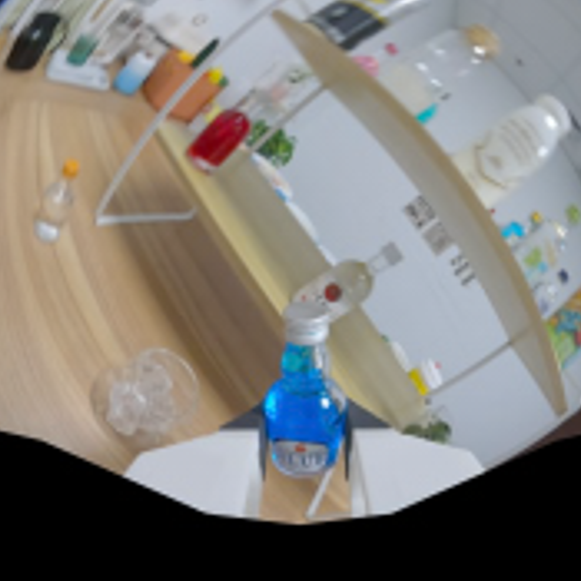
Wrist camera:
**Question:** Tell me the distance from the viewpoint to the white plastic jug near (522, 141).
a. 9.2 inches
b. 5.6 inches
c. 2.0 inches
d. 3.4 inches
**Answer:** b. 5.6 inches

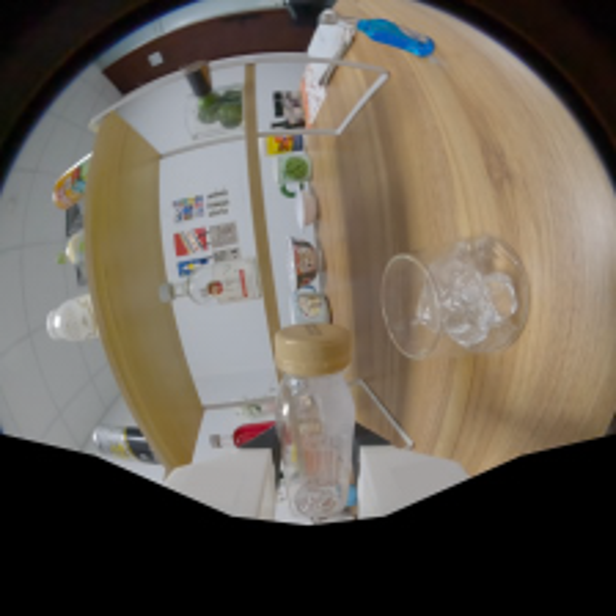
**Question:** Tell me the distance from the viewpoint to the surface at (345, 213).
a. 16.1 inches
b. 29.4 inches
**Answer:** a. 16.1 inches

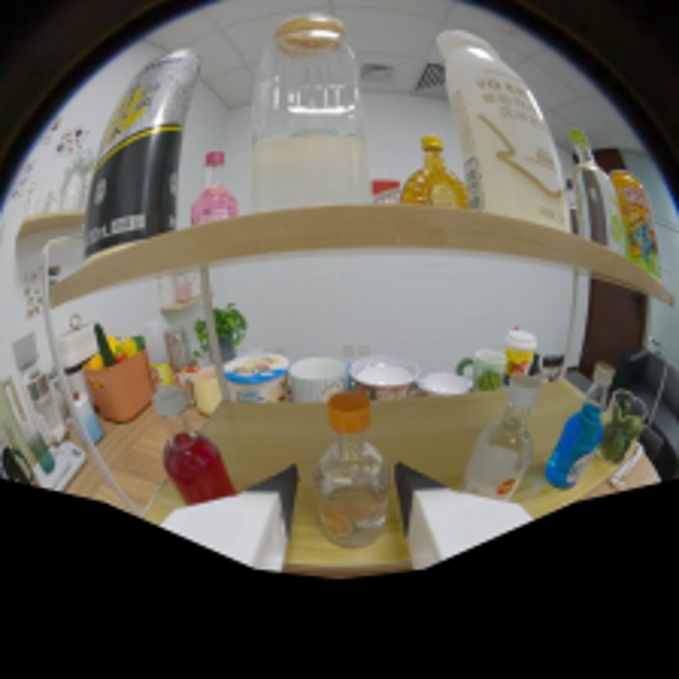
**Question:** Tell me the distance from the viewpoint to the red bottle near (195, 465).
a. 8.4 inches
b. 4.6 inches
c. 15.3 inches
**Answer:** b. 4.6 inches

